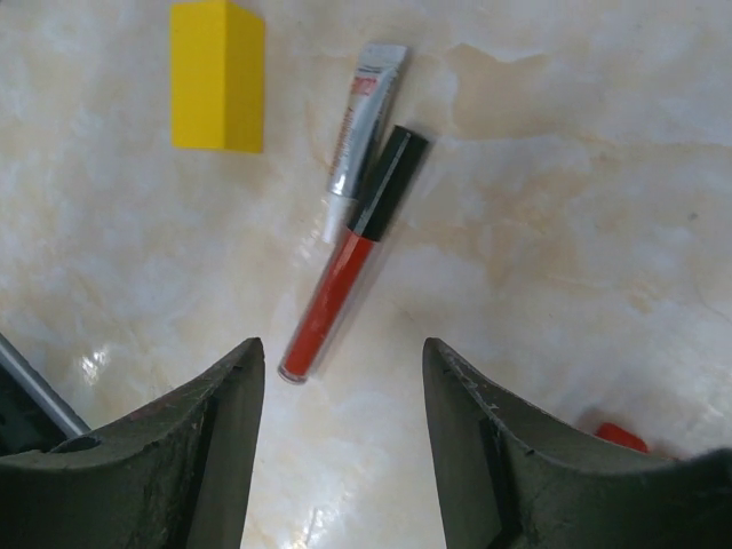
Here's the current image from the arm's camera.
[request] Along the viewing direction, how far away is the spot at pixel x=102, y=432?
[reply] 7.9 cm
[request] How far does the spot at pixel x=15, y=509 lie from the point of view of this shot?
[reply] 4.3 cm
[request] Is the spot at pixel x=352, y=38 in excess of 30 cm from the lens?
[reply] No
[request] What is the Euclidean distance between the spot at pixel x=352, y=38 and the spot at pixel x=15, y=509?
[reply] 17.1 cm
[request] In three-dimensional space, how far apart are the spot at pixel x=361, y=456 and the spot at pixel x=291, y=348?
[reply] 5.3 cm
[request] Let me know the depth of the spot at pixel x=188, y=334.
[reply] 22.4 cm
